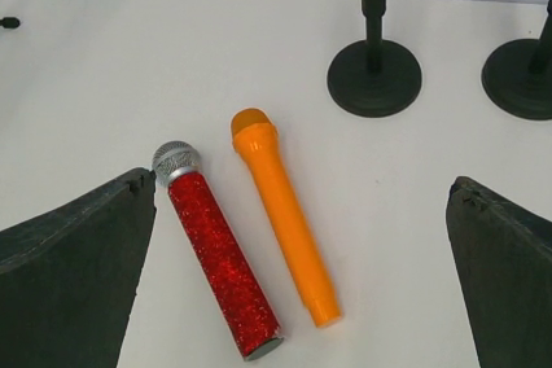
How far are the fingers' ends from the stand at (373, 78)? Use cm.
44.1
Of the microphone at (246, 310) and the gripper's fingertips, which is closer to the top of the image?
The gripper's fingertips.
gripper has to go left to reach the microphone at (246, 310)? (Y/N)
Y.
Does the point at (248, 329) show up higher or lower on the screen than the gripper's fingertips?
Lower.
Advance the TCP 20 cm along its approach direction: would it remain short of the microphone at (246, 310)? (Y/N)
N.
